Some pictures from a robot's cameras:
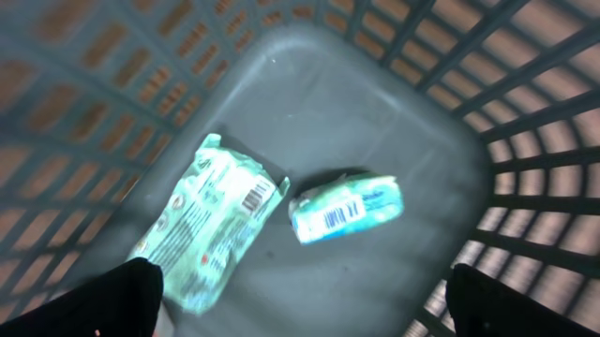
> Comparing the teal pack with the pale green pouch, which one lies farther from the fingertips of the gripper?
the pale green pouch
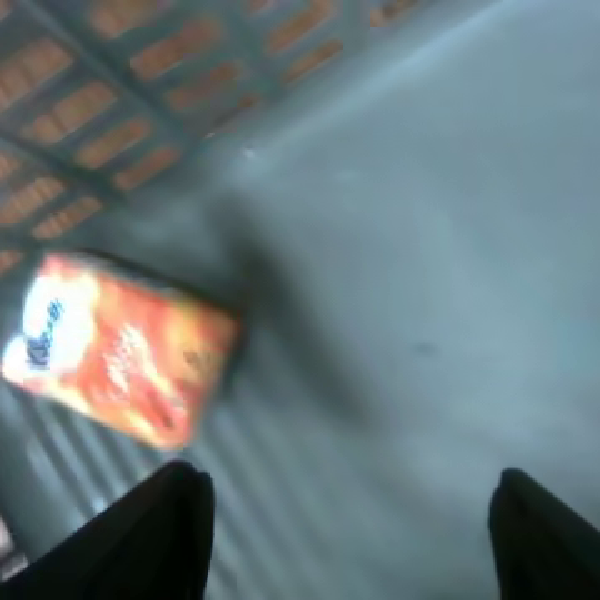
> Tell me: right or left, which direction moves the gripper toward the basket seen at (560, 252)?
right
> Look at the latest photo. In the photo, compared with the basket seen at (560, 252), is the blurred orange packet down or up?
down
